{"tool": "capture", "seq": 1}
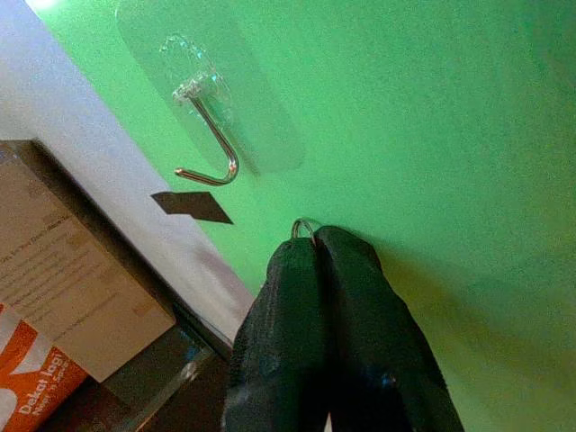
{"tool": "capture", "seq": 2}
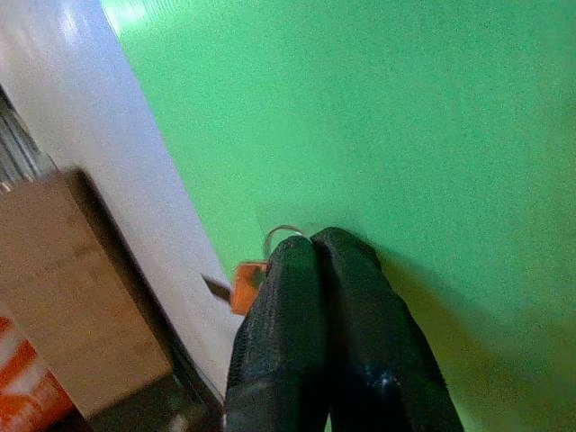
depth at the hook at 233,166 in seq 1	11 centimetres.
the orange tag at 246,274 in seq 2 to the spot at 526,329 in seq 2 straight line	8 centimetres.
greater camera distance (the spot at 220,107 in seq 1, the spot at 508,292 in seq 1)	The spot at 220,107 in seq 1.
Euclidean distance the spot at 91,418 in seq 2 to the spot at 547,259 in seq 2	79 centimetres.
